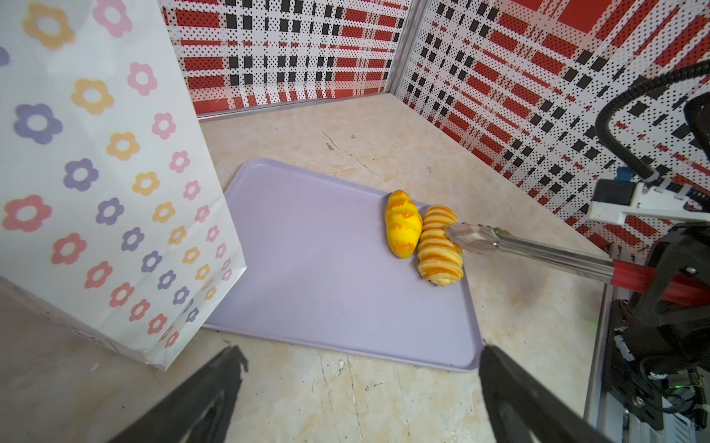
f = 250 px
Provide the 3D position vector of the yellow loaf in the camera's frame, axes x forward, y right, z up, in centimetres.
(38.7, 6.6, -0.8)
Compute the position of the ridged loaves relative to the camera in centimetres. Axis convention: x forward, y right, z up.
(37.5, 11.8, -3.7)
